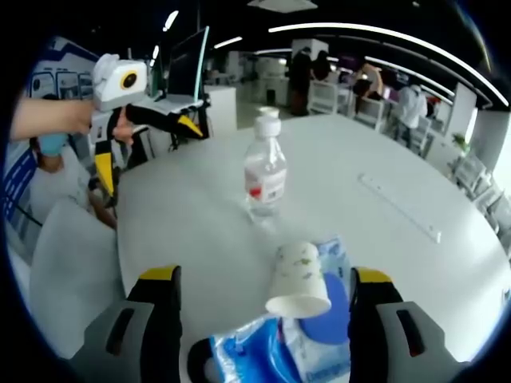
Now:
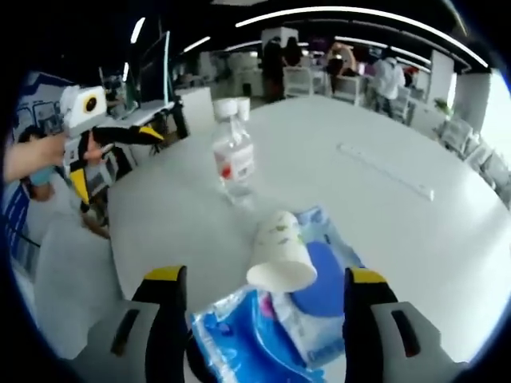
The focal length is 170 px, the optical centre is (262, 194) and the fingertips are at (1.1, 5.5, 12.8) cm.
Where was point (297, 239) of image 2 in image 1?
[318, 273]
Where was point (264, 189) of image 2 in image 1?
[287, 212]
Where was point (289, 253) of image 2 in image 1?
[311, 288]
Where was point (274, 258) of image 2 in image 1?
[298, 292]
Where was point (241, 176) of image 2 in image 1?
[270, 199]
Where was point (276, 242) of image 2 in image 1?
[300, 276]
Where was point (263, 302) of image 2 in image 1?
[277, 328]
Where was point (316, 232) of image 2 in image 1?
[332, 264]
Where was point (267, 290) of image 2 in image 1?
[280, 316]
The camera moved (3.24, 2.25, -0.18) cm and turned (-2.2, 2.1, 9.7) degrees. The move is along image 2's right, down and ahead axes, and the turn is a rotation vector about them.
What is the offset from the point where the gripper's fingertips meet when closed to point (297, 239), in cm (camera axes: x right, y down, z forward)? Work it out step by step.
In image 1: (318, 273)
Lens distortion: too large to triangulate
Estimated depth ~ 17.0 cm
Right of the camera = (x - centre x) * depth / focal length = (297 - 262) * 17.0 / 170 = 3.5 cm
Down from the camera = (y - centre y) * depth / focal length = (239 - 194) * 17.0 / 170 = 4.5 cm
Offset = (right, down, depth) - fingertips = (3.5, 4.5, 17.0) - (1.1, 5.5, 12.8) = (2.4, -1.0, 4.2) cm
Would the fingertips close on that exact spot? no
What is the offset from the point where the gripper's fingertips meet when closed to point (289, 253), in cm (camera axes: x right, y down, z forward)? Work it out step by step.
In image 1: (311, 288)
Lens distortion: too large to triangulate
Estimated depth ~ 14.7 cm
Right of the camera ~ 2.4 cm
Down from the camera ~ 5.4 cm
Offset = (right, down, depth) - fingertips = (2.4, 5.4, 14.7) - (1.1, 5.5, 12.8) = (1.3, -0.1, 1.9) cm
Would the fingertips close on that exact spot? no
